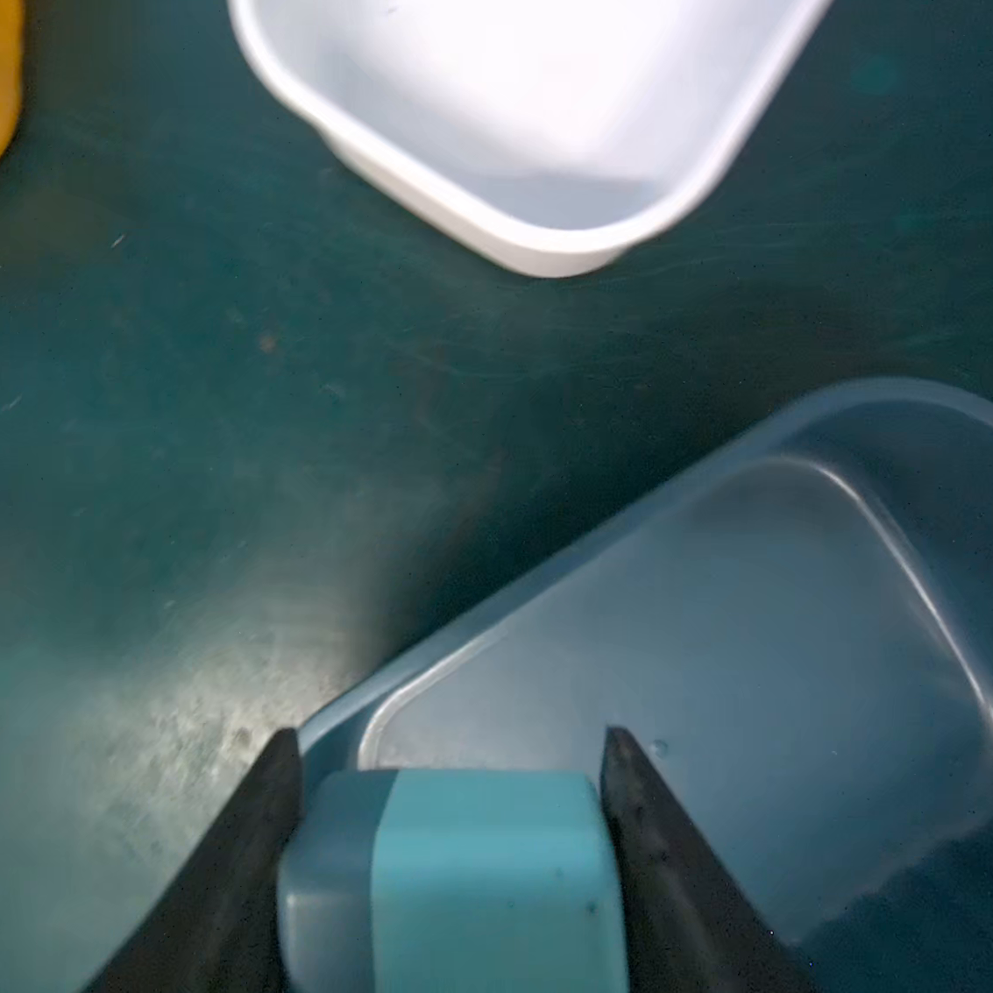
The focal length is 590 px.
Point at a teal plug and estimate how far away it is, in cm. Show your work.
Pixel: (492, 880)
Endpoints: (277, 880), (618, 880)
Apparent span = 618 - 277 = 341 px
Real span ≈ 4.3 cm
Distance = focal length · real span / apparent span = 590 · 4.3 / 341 = 7.4 cm
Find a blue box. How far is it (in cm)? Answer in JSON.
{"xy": [881, 388], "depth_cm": 15.9}
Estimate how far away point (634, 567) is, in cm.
22.3
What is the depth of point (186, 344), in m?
0.246
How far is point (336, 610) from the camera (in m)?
0.233
